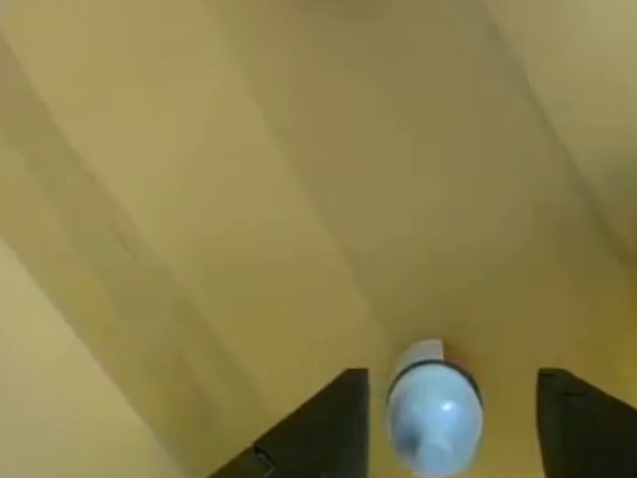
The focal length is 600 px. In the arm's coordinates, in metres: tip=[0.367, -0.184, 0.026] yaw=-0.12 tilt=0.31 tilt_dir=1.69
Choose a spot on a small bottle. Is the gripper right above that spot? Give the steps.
Small bottle: at (434, 408)
Spot straight below the gripper: (464, 400)
Error right in the picture ≈ -0.005 m
Error up in the picture ≈ 0.001 m
Picture right, in the arm's axes = (cos(yaw), sin(yaw)) = (cos(-0.12), sin(-0.12)) = (0.993, -0.120)
Picture up, in the arm's axes = (-sin(yaw), cos(yaw)) = (0.120, 0.993)
Move = error right × picture right + error up × picture up = -0.005 × (0.993, -0.120) + 0.001 × (0.120, 0.993) = (-0.005, 0.002) m
Target = tip + move = (0.367, -0.184) + (-0.005, 0.002) = (0.362, -0.182) m
Distance to move = √((-0.005)² + 0.002²) = 0.005 m
Lined up (within 0.02 m)? 0.005 < 0.02, so yes
